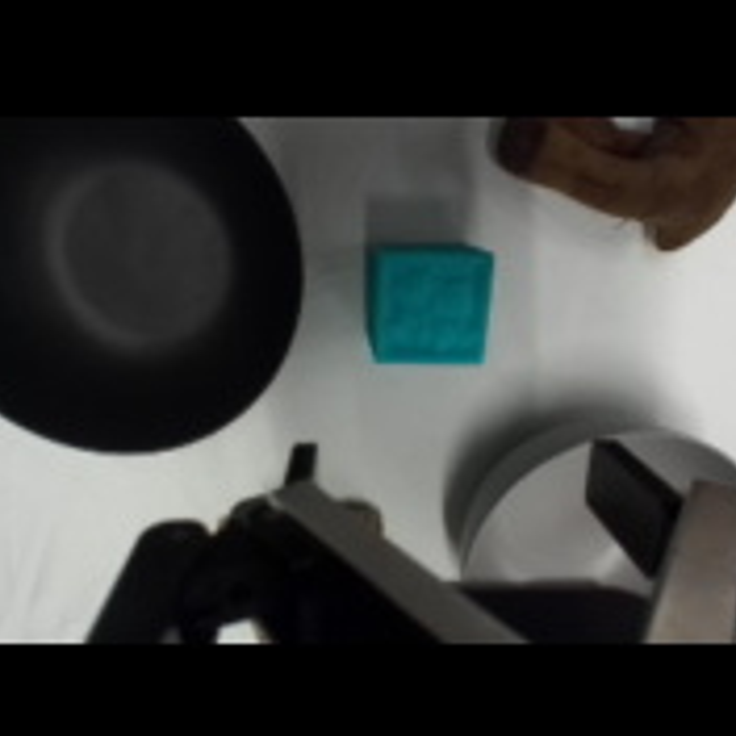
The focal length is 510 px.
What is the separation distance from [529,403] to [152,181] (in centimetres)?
25.3

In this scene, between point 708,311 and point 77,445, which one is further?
point 708,311

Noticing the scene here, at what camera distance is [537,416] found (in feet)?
1.068

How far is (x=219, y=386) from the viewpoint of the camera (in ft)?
0.862

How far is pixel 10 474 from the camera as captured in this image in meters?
0.308

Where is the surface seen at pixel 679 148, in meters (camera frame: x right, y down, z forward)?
(0.149, -0.106, 0.252)

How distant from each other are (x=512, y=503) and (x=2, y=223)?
0.336 meters

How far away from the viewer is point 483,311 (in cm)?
25.7

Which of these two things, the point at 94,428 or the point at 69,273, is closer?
the point at 94,428

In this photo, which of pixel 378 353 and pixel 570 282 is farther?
pixel 570 282

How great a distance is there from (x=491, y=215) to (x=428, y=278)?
70 millimetres

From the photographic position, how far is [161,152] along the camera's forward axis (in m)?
0.263

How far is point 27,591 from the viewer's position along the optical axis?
0.333 metres

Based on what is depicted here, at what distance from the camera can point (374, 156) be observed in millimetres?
274

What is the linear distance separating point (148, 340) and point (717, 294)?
338 millimetres

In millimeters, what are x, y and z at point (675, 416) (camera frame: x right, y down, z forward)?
(199, 32, 333)

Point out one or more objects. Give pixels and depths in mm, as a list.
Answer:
- blue cube (432,303): 252 mm
- brown plush toy (667,169): 249 mm
- black bowl (94,278): 278 mm

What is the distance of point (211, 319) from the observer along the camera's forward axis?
28.8 cm
